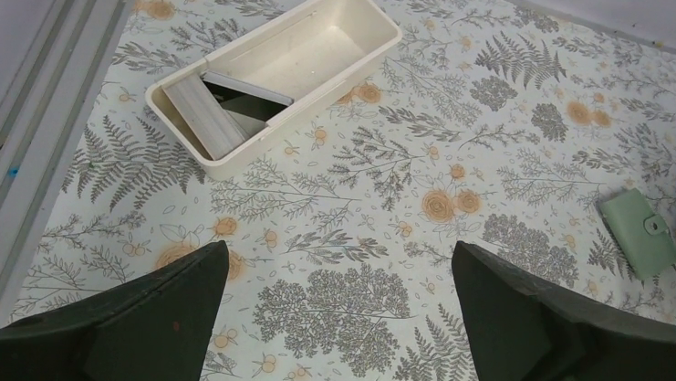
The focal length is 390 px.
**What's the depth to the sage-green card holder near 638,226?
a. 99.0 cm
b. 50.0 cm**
b

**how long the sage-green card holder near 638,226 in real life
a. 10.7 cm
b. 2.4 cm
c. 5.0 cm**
a

